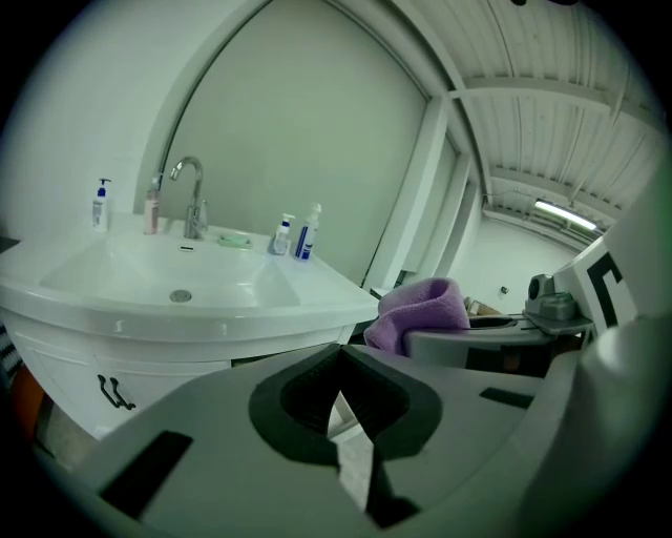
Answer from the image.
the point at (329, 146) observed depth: 31 inches
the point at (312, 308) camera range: 12 inches
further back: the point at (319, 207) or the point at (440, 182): the point at (440, 182)
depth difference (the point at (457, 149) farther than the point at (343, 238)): 16 inches
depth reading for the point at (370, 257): 56 inches
